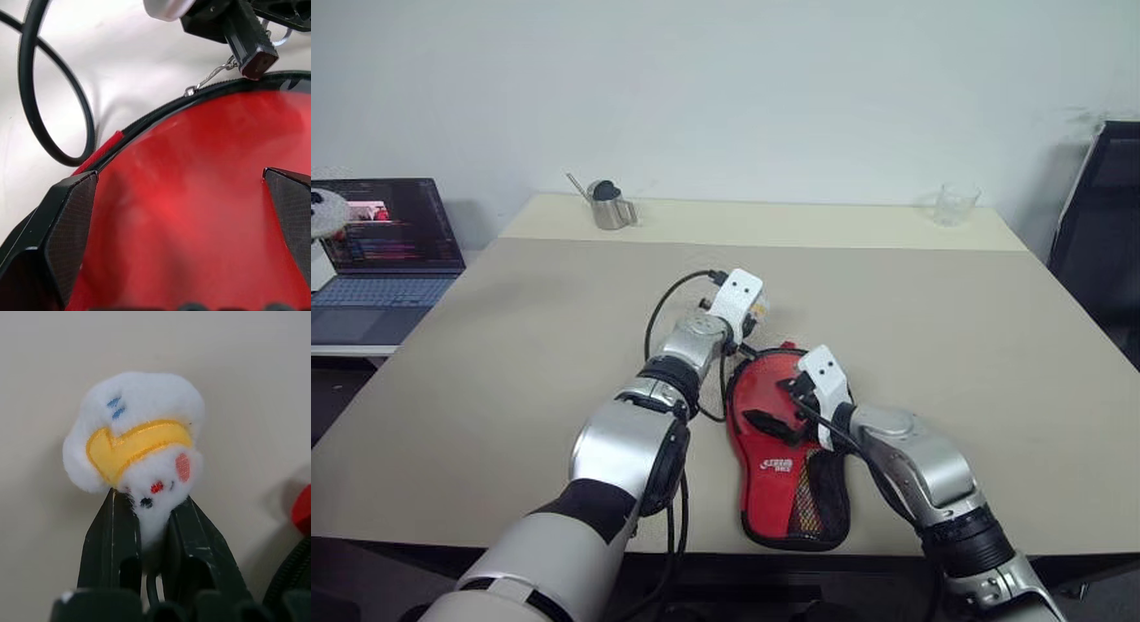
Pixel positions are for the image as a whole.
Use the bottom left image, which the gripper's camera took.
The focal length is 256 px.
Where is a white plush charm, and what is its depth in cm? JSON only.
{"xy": [135, 444], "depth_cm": 7.4}
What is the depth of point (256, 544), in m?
0.104
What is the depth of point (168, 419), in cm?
7.9
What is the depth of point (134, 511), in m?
0.070
